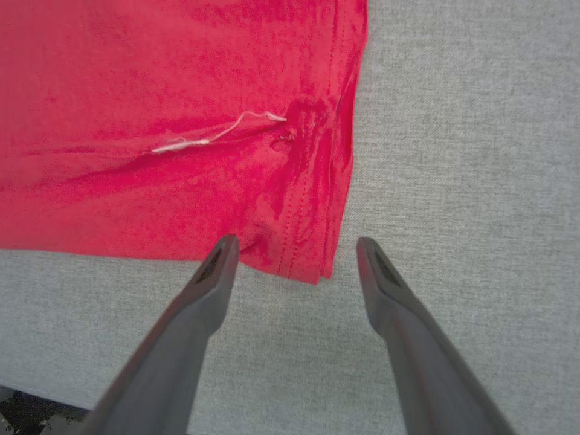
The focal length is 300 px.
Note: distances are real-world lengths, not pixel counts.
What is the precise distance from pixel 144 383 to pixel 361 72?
14.9 centimetres

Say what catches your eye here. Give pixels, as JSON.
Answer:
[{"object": "loose white thread", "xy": [179, 146]}]

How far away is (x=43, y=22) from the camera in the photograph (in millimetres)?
170

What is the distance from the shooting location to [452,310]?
136 millimetres

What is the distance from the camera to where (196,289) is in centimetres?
8.0

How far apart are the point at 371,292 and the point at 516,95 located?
0.400 feet

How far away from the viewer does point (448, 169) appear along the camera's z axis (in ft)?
0.45

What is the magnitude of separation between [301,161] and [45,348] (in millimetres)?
186

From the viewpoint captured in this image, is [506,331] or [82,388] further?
[82,388]

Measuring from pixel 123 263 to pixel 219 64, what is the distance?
0.380 ft

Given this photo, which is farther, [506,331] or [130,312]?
[130,312]

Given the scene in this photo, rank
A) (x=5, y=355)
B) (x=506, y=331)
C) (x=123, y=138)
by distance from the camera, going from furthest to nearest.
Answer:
(x=5, y=355) > (x=123, y=138) > (x=506, y=331)

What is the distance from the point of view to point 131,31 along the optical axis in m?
0.16

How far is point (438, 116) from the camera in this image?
0.14 m

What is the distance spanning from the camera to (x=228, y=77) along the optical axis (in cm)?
14.9

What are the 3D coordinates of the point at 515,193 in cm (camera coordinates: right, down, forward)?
(10.1, -1.1, 13.3)

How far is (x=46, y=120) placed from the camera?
0.534 ft

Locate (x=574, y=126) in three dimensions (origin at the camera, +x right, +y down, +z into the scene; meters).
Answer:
(0.130, -0.041, 0.132)
